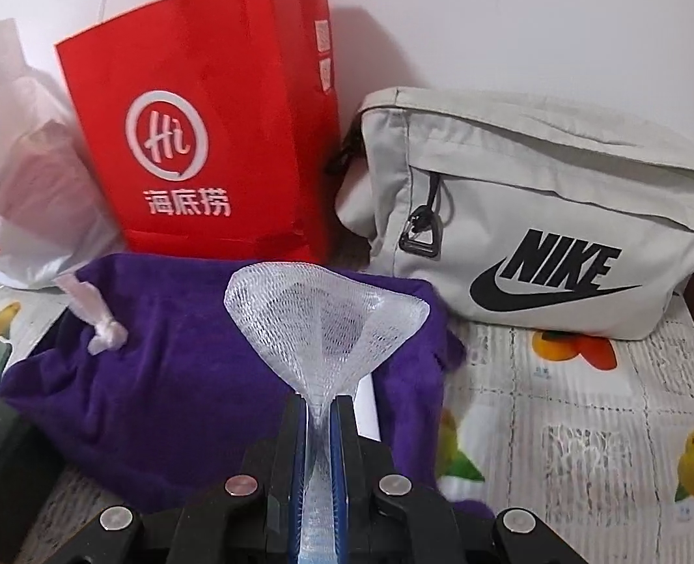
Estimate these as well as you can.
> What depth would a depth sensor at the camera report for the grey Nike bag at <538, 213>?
The camera is 26.1cm from the grey Nike bag at <538, 213>.
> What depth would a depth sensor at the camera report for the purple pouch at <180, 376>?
The camera is 29.4cm from the purple pouch at <180, 376>.
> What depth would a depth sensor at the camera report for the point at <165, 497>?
The camera is 18.8cm from the point at <165, 497>.
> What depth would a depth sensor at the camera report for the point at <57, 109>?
The camera is 37.6cm from the point at <57, 109>.
